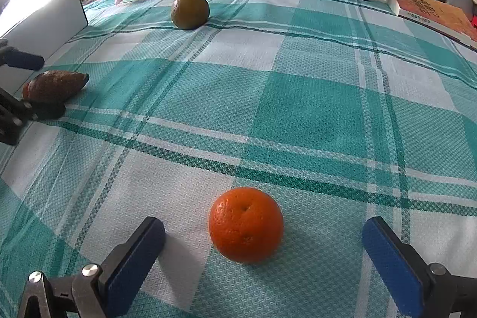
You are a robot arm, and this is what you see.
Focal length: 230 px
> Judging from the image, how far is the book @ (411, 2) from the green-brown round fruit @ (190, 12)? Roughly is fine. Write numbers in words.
forty centimetres
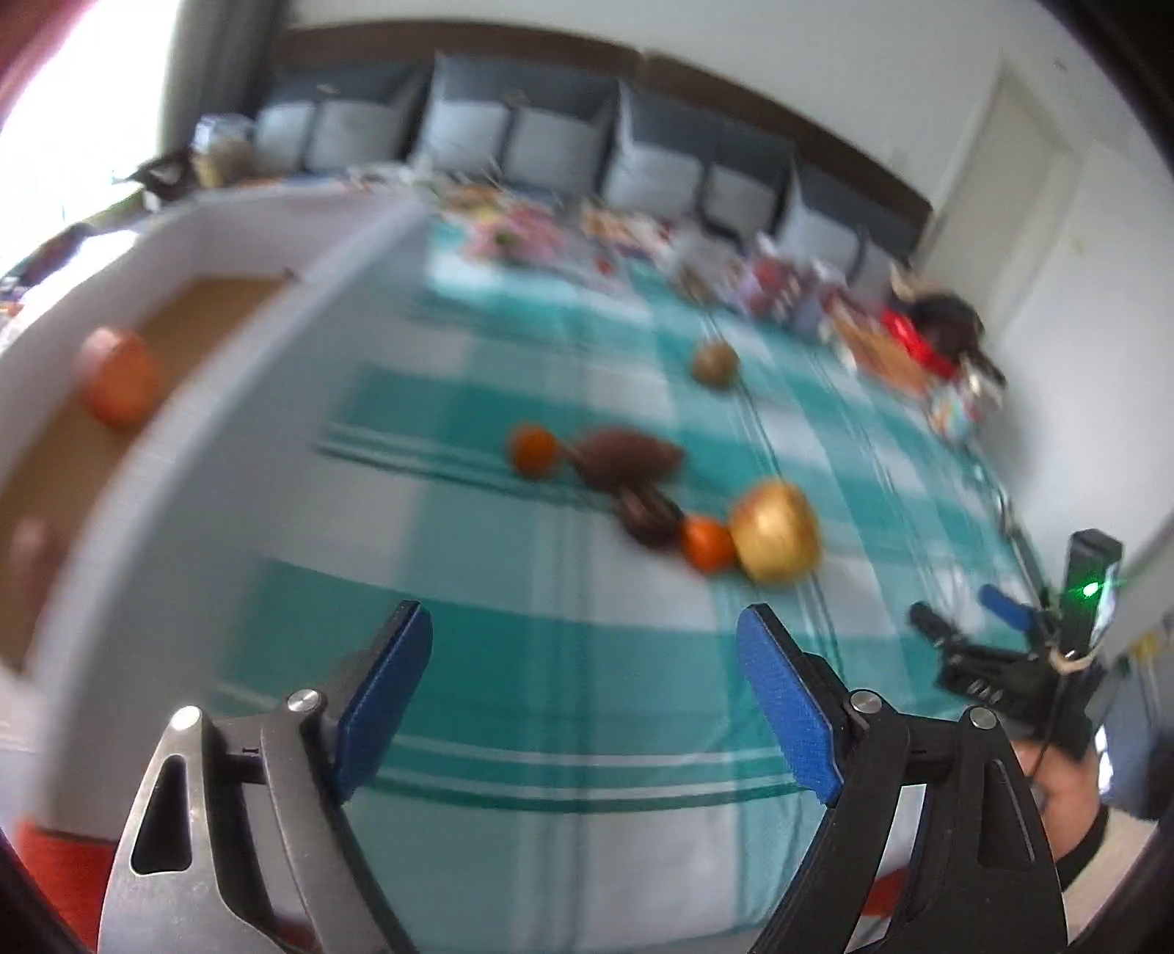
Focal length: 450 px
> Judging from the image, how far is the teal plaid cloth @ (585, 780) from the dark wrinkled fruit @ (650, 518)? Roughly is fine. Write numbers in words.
fifteen centimetres
